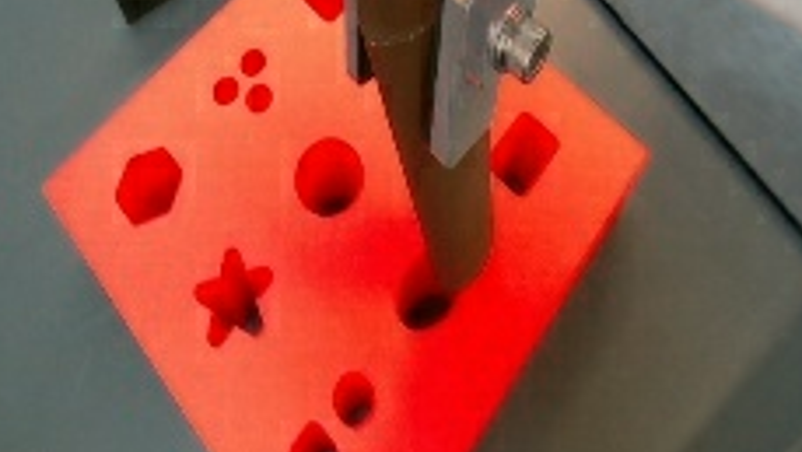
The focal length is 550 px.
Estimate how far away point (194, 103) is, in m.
0.305
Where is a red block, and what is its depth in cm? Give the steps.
Location: (320, 362)
Endpoints: (100, 133), (507, 394)
Size in the image = √((507 − 100)² + (394 − 133)²) = 483 px
Physical size ≈ 23.6 cm
Depth = focal length × physical size / size in the image = 550 × 23.6 / 483 = 26.9 cm
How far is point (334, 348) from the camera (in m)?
0.252
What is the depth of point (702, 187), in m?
0.330
